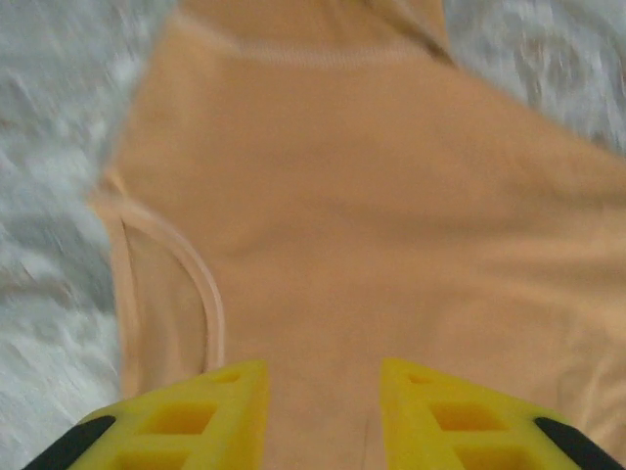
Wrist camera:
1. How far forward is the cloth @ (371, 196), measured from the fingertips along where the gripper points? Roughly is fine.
Around 17 centimeters forward.
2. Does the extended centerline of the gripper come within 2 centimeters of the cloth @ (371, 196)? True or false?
False
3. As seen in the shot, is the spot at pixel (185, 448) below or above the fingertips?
In the shot, the spot at pixel (185, 448) is below the fingertips.
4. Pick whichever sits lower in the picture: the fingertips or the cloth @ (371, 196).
In the picture, the fingertips appear lower than the cloth @ (371, 196).
